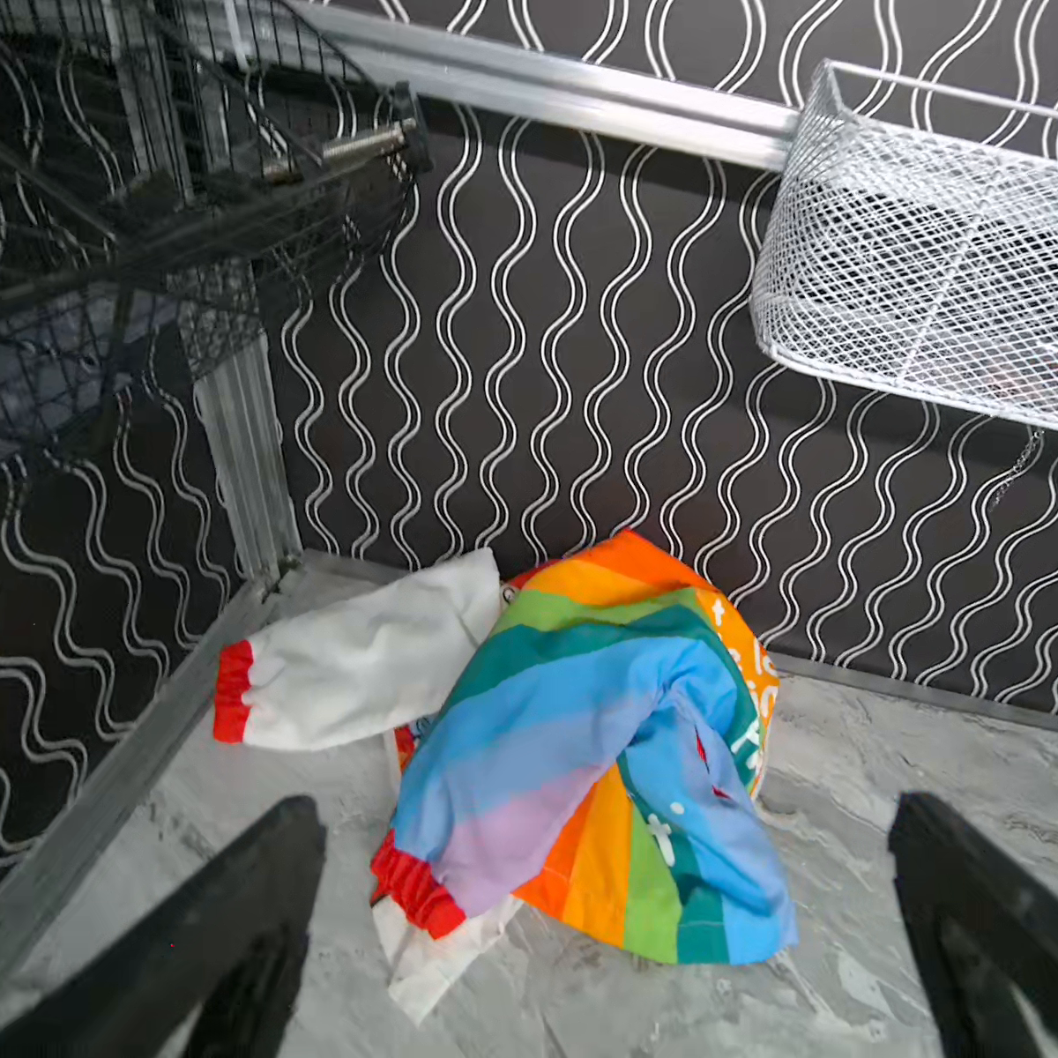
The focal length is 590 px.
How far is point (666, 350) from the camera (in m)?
0.456
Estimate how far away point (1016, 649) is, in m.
0.562
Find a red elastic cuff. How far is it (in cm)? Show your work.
Location: (234, 659)
Edge pixels: (230, 742), (236, 644)
Size in the image = sqrt((236 - 230)**2 + (742 - 644)**2) = 98 px
Physical size ~ 7.0 cm
Distance = focal length * physical size / size in the image = 590 * 7.0 / 98 = 42.1 cm
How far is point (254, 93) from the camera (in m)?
0.356
